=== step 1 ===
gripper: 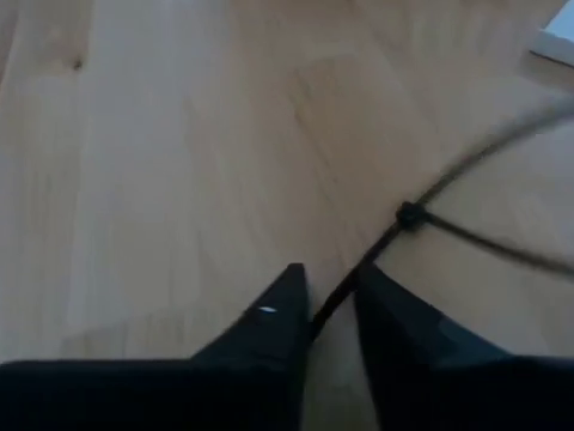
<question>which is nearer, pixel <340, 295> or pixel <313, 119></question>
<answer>pixel <340, 295></answer>
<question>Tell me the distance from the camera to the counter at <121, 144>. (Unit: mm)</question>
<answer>122</answer>
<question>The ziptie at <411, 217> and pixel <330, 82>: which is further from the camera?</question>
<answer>pixel <330, 82></answer>
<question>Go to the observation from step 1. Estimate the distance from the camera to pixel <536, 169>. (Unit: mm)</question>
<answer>112</answer>
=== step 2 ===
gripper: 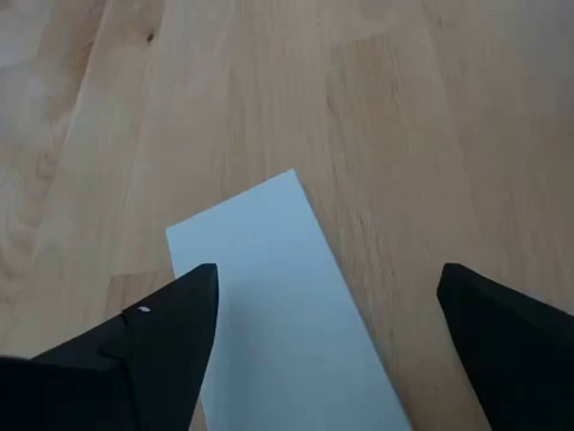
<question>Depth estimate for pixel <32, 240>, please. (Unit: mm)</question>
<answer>161</answer>
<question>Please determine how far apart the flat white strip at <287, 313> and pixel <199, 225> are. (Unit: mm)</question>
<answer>47</answer>
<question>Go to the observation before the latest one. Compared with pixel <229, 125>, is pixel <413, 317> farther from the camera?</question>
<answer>No.</answer>
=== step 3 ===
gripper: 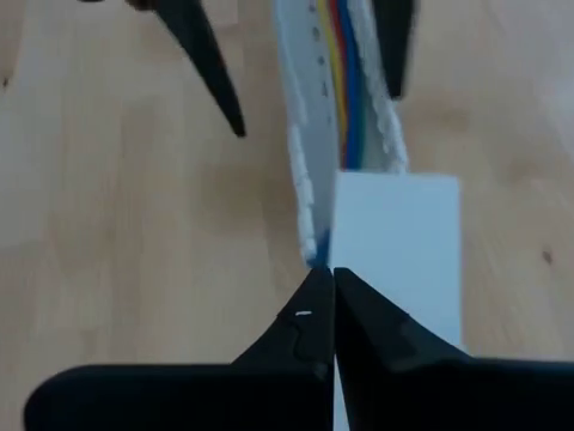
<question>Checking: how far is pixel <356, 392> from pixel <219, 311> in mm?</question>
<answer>139</answer>
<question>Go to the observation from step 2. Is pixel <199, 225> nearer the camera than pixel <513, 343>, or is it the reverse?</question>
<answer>pixel <513, 343></answer>
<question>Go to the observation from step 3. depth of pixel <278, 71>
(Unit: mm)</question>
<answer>265</answer>
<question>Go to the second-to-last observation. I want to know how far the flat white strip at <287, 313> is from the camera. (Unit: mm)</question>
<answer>117</answer>
